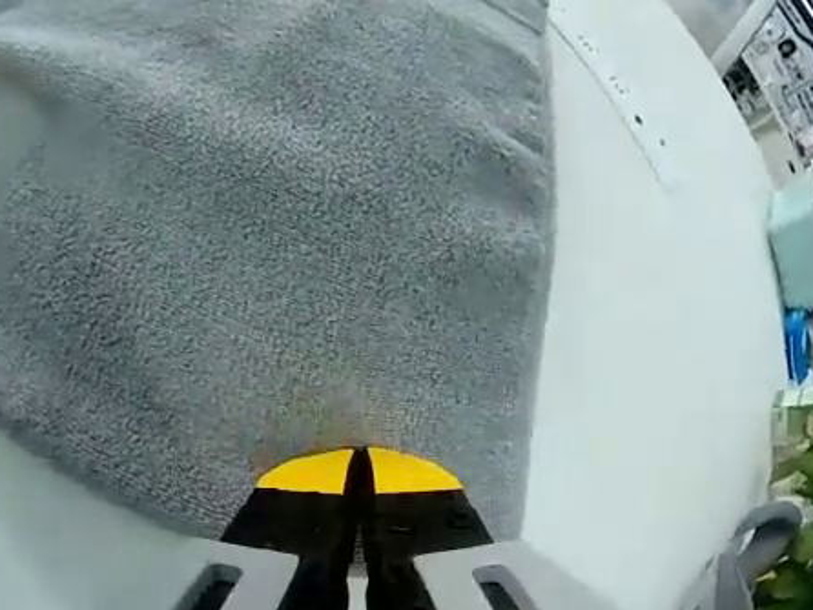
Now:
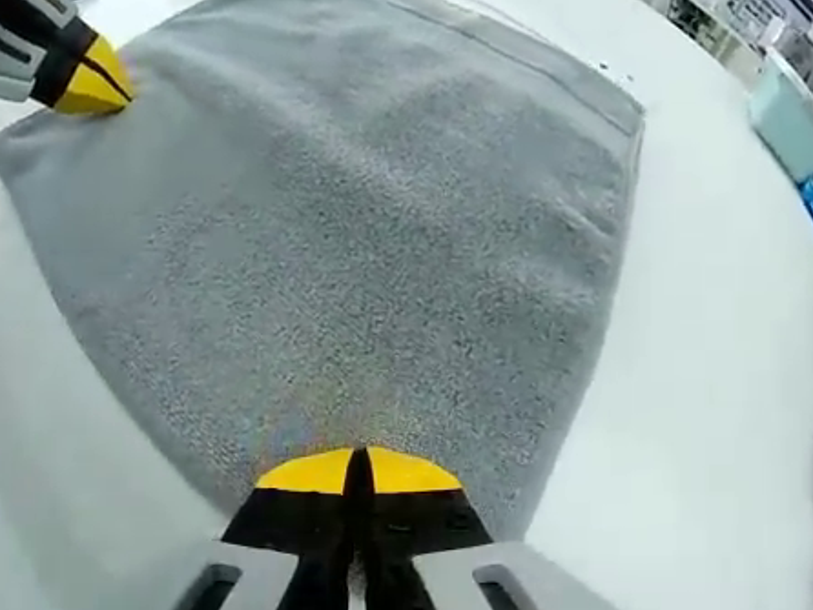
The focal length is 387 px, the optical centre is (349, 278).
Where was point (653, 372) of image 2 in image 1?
[525, 530]
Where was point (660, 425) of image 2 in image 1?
hidden
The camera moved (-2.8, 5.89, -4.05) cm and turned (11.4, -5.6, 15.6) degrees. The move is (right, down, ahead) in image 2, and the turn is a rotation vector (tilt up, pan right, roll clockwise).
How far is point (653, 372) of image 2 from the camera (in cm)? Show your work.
Same point in image 1: (525, 530)
Lens distortion: too large to triangulate
Depth by eye ≈ 13.6 cm
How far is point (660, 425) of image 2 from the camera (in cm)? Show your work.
Same point in image 1: hidden, so can't triangulate
Depth by eye ≈ 12.4 cm
